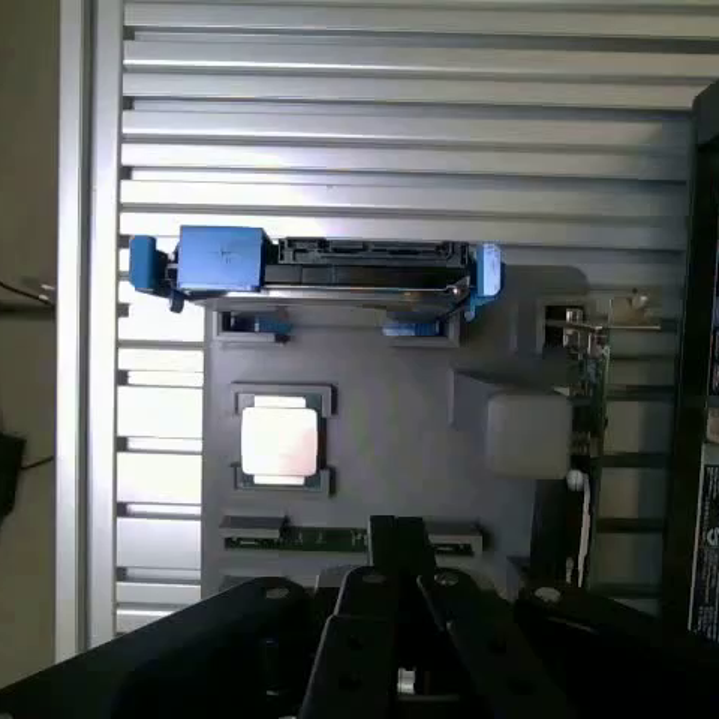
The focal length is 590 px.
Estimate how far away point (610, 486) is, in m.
0.344
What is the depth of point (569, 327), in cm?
26.3
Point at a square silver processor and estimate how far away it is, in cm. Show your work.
Pixel: (279, 435)
Endpoints: (241, 444), (318, 444)
Span in pixels = 318 - 241 = 77 px
Real span: about 4.2 cm
Distance from the camera = focal length * real span / span in pixels = 590 * 4.2 / 77 = 32.2 cm
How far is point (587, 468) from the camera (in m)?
0.265
